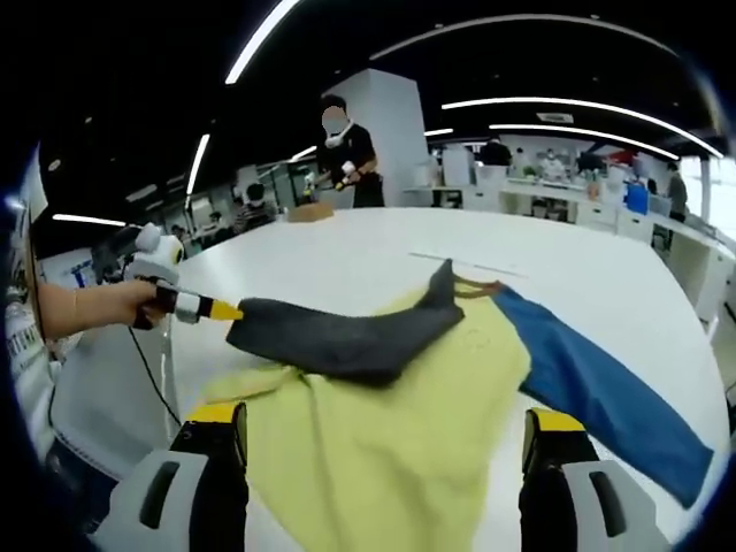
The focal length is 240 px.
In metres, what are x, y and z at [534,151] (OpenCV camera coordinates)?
(3.350, -3.128, 3.829)

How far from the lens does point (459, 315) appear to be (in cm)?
31.3

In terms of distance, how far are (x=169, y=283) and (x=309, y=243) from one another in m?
0.648

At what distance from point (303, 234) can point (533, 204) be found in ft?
15.116

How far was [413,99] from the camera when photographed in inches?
108.68

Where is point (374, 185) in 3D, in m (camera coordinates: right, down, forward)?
(-0.041, -0.827, 1.714)

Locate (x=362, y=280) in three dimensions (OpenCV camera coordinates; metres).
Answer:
(-0.034, -0.030, 0.486)

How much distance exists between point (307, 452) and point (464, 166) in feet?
8.607

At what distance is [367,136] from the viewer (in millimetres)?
1537

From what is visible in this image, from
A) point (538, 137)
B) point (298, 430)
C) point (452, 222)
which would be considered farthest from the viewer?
point (538, 137)

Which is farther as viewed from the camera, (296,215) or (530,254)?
(296,215)

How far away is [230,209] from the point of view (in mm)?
4569

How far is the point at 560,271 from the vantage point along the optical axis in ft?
1.310

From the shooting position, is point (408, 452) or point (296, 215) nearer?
point (408, 452)

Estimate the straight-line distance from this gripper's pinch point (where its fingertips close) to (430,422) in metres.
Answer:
0.084

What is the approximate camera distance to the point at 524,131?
12.471 ft

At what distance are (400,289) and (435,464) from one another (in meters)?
0.309

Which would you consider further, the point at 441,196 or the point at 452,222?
the point at 441,196

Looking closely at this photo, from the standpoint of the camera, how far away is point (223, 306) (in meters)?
0.264

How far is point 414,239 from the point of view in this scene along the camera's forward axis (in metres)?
0.687

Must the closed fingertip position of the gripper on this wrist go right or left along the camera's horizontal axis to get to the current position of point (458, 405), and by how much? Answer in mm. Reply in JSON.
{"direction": "right", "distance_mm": 58}

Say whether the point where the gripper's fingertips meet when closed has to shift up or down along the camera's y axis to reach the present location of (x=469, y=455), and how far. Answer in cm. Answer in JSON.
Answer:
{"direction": "down", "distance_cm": 6.7}

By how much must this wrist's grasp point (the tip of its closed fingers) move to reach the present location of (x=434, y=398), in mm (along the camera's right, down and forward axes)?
(39, 40, 79)

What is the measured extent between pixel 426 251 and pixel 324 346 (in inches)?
15.65

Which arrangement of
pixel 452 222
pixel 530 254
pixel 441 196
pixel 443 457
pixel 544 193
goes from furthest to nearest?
pixel 441 196, pixel 544 193, pixel 452 222, pixel 530 254, pixel 443 457

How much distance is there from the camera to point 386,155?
2713mm

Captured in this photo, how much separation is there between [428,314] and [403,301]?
62mm
